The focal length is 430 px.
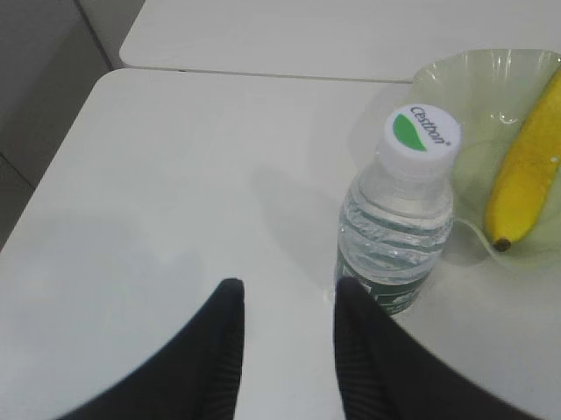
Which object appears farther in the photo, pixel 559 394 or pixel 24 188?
pixel 24 188

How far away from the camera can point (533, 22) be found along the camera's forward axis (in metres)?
0.496

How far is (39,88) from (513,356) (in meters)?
1.174

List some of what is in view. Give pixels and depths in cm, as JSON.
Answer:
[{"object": "white-and-green cap", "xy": [422, 140], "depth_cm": 17.2}]

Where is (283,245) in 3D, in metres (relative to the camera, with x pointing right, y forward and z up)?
(0.002, 0.349, -0.040)

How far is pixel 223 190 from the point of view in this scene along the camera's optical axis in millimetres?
384

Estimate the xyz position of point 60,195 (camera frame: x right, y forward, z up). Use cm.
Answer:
(-19.9, 39.2, 0.0)

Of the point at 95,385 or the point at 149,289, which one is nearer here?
the point at 95,385

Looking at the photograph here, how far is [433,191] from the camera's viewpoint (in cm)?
19.2

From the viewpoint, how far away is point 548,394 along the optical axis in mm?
276

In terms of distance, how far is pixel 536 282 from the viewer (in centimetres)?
32.0

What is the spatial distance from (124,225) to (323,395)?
0.211m

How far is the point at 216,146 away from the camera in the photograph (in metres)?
0.414

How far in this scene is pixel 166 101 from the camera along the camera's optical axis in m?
0.455

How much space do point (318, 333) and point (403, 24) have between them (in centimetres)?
37.8

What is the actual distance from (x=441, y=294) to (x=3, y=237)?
1.107 m

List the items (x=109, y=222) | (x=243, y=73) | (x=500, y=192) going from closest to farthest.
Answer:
(x=500, y=192), (x=109, y=222), (x=243, y=73)

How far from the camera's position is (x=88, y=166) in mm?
409
